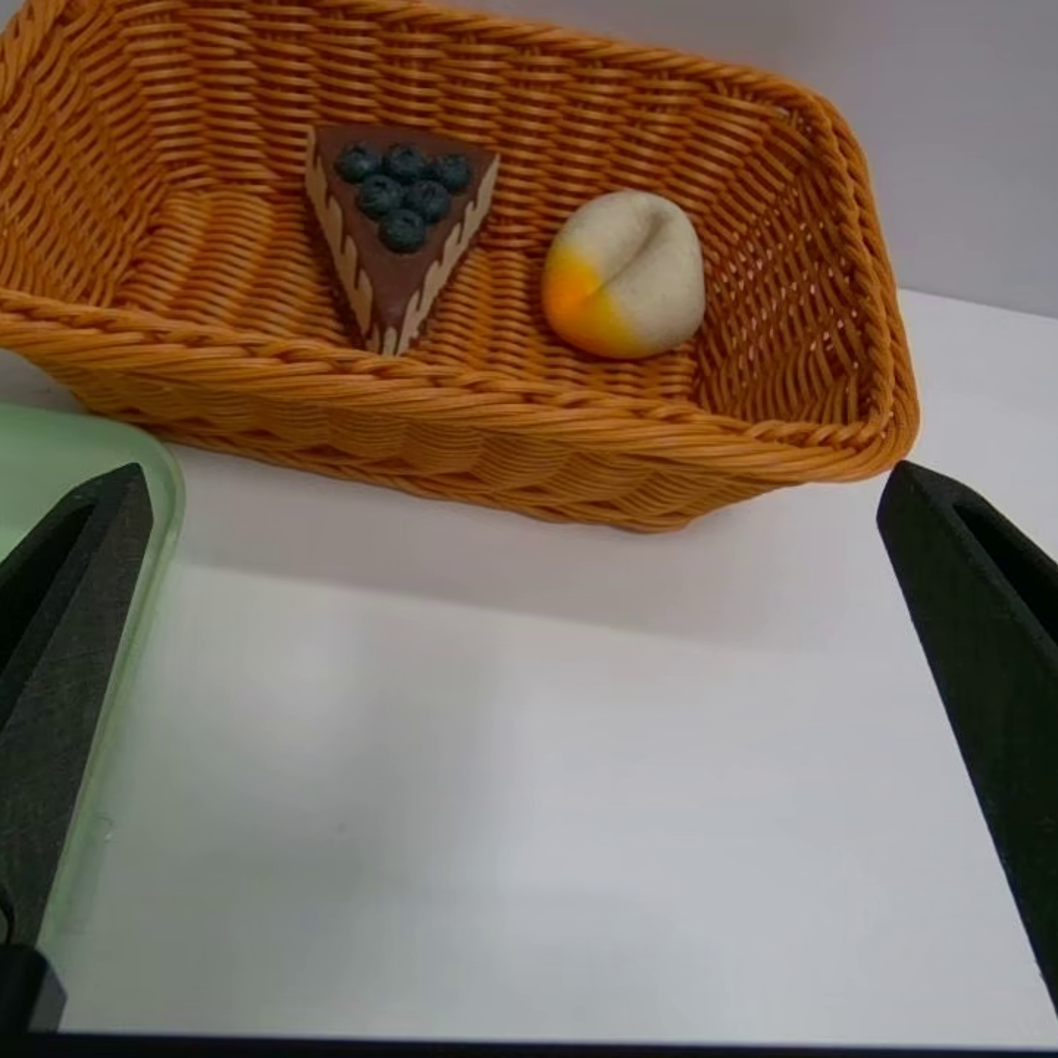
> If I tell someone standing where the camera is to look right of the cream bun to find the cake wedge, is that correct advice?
No.
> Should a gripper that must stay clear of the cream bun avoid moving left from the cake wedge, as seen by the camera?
No.
